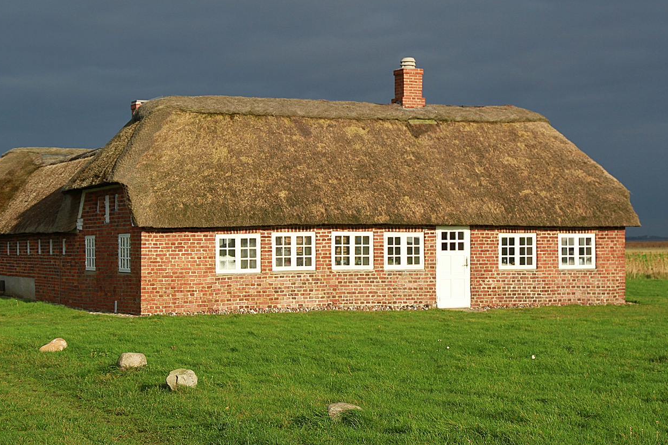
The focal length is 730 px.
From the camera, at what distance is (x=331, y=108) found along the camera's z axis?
73.1 feet

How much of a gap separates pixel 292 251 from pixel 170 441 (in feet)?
39.6

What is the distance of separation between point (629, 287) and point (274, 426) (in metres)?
23.8

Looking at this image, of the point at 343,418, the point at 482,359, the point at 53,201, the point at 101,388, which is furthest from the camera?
the point at 53,201

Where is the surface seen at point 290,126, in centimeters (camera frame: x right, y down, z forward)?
(-127, -279, 2105)

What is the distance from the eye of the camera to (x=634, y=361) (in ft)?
35.1

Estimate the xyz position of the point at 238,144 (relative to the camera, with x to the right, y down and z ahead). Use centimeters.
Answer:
(-260, -211, 1974)

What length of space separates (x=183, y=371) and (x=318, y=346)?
3.50 meters

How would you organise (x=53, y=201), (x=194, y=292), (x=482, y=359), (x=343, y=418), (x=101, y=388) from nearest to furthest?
(x=343, y=418)
(x=101, y=388)
(x=482, y=359)
(x=194, y=292)
(x=53, y=201)

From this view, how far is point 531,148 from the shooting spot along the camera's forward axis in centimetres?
2301

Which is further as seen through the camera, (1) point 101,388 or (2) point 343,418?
(1) point 101,388

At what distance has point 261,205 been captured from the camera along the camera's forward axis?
18.3m

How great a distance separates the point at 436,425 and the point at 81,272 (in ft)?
51.0

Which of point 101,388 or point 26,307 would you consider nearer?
point 101,388

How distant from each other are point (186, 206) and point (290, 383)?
30.9ft

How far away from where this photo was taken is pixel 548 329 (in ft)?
48.1

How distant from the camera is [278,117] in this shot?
69.7ft

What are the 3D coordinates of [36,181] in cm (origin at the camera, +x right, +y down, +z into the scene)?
(-1068, -148, 2577)

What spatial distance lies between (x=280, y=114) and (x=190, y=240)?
533 centimetres

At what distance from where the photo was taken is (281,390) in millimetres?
8723

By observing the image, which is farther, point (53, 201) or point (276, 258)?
point (53, 201)

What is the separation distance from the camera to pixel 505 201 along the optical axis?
20.7 m

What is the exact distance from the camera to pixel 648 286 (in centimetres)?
2831
